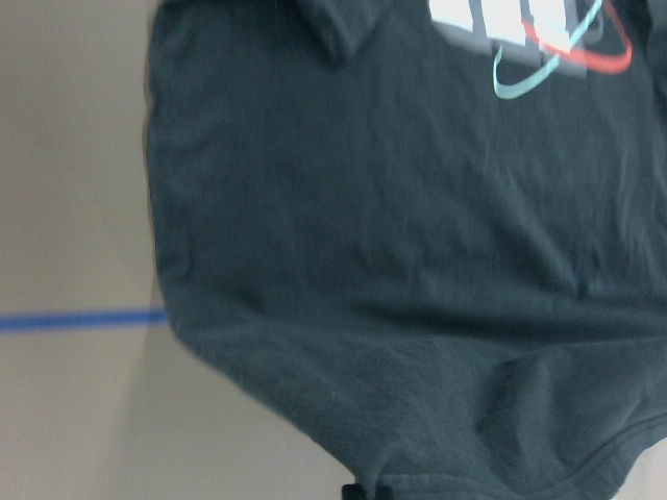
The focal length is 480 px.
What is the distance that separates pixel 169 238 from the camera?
0.296 meters

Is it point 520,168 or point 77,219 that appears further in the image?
point 520,168

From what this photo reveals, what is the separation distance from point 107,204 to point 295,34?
0.159 m

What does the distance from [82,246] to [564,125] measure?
0.382 metres

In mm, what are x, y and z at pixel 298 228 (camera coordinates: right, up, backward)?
(-23, 16, -317)

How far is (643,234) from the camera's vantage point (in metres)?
0.440

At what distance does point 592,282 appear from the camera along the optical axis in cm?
40.7

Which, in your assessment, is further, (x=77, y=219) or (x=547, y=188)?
(x=547, y=188)

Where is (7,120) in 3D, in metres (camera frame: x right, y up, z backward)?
(-0.179, 0.073, -0.265)

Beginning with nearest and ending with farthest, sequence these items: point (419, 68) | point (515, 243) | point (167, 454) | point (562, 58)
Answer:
point (167, 454) → point (419, 68) → point (515, 243) → point (562, 58)

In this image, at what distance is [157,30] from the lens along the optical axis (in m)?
0.289

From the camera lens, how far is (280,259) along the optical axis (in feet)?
1.021

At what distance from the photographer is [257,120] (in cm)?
31.0

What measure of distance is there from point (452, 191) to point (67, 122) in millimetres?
256

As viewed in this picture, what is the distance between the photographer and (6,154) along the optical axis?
26.5cm

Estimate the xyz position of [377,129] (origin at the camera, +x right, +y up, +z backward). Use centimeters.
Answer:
(3.0, 8.6, -33.7)

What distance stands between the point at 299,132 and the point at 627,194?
12.42 inches

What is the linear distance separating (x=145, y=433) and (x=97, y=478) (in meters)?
0.036

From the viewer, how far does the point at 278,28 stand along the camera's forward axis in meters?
0.311

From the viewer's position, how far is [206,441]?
313 mm

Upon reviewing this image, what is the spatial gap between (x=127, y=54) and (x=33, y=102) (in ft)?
0.193

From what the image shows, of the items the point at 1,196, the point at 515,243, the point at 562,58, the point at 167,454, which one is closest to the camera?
the point at 1,196

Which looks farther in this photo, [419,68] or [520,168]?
[520,168]
